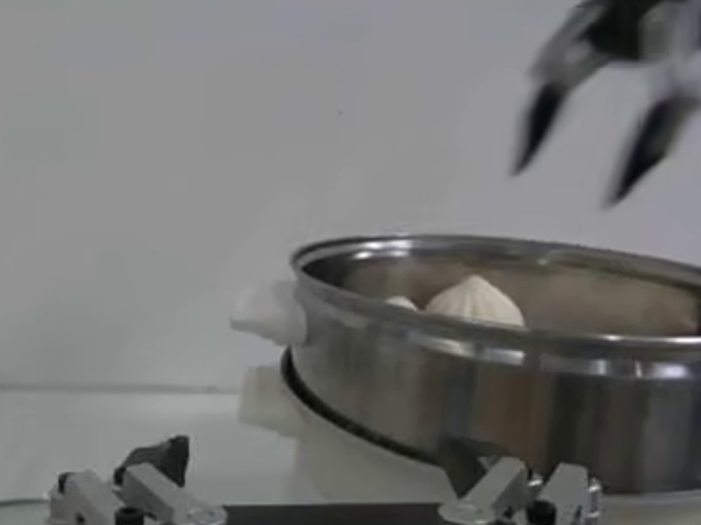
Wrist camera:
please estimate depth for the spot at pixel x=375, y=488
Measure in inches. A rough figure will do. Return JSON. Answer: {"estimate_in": 13}
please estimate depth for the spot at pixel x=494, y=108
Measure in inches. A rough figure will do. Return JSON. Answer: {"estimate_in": 28}
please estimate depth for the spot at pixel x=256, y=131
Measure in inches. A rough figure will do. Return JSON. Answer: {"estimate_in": 26}
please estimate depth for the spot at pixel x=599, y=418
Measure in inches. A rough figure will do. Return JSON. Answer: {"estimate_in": 11}
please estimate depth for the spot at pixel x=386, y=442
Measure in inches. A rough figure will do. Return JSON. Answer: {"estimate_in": 12}
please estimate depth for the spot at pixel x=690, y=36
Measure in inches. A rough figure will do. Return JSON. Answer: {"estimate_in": 15}
